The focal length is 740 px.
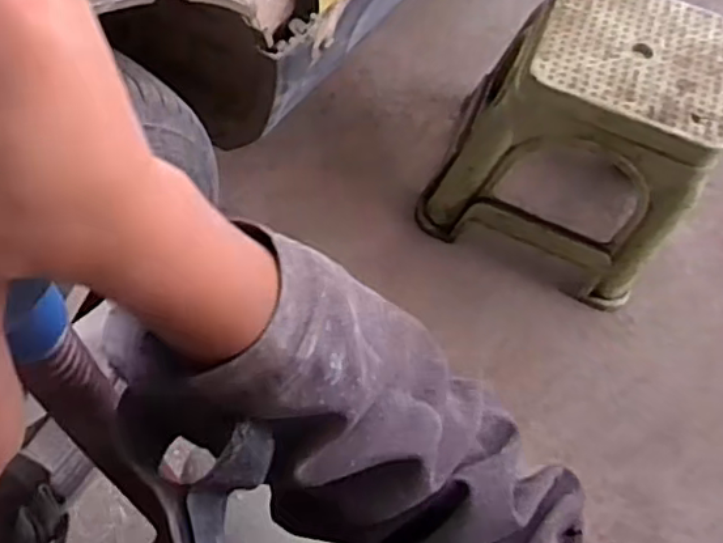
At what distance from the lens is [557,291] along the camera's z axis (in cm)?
116.4

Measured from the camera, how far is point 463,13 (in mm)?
1434

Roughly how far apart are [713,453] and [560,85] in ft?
1.79

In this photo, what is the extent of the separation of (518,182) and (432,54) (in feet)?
0.99

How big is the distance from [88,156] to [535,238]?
39.76 inches

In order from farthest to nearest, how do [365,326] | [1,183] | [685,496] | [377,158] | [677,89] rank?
[377,158] → [685,496] → [677,89] → [365,326] → [1,183]

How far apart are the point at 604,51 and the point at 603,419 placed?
1.626 ft

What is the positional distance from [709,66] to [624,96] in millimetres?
136

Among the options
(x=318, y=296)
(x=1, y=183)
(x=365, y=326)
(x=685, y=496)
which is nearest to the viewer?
(x=1, y=183)

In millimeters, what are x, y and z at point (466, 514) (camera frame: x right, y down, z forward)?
(39, 97, 321)

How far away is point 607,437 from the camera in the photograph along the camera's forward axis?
1109 millimetres

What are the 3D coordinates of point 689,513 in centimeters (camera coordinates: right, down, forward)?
(40.8, 30.5, 107.4)

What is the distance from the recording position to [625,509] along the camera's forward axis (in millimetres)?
1068

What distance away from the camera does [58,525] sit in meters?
0.29

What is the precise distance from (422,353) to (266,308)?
10.7cm

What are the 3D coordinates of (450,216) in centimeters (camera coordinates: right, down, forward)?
(12.5, -8.5, 114.4)

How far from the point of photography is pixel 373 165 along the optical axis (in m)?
1.22

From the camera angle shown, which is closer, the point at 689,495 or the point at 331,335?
the point at 331,335

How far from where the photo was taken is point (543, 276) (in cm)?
115.9

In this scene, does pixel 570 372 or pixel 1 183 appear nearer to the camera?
pixel 1 183

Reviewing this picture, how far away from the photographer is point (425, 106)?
131.3 centimetres

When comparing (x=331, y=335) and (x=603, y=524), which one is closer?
(x=331, y=335)

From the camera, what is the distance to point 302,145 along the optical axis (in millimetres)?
1268
